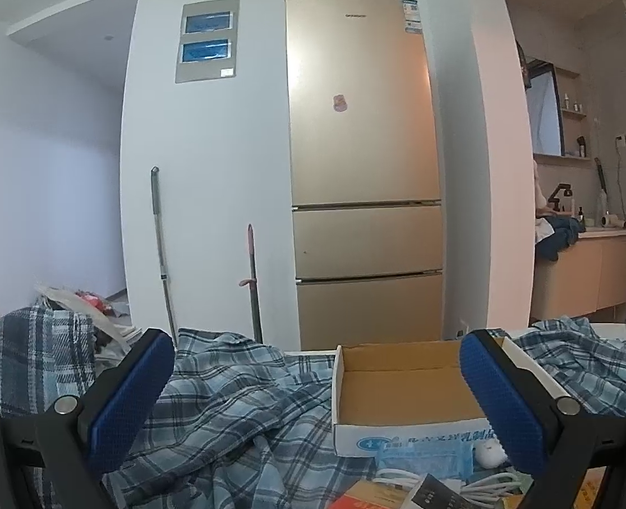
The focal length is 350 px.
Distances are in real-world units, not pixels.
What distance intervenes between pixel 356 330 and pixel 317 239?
34.9 cm

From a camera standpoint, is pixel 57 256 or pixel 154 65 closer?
pixel 154 65

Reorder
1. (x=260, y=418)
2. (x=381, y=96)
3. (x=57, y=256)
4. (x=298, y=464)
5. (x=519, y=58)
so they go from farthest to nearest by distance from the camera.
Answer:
(x=57, y=256)
(x=519, y=58)
(x=381, y=96)
(x=260, y=418)
(x=298, y=464)

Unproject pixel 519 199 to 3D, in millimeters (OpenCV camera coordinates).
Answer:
(852, -214, 1226)

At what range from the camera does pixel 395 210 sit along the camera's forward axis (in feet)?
3.74

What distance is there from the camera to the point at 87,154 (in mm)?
2754

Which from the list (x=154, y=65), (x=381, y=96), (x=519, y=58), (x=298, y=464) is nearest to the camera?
(x=298, y=464)

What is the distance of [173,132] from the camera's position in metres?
1.56

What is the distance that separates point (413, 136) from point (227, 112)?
939 millimetres

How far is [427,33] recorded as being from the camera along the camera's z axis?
1527 mm

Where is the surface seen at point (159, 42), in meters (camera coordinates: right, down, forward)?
(-0.848, -1.136, 1.486)

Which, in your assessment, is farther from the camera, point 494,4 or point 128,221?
point 128,221

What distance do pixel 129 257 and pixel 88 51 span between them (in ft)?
6.85

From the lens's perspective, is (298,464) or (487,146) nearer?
(298,464)

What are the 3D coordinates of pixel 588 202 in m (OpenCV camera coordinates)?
(1.742, -0.295, 1.647)

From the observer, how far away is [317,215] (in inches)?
44.77

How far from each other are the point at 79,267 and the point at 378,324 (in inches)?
113.12

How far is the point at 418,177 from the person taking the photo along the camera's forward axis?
113.0 centimetres

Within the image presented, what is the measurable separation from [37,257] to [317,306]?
2.54m

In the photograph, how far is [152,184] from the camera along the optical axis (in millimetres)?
1578

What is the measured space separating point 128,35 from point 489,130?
8.748 ft

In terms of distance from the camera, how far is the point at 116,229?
10.808 ft

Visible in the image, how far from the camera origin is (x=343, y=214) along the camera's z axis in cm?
113.8
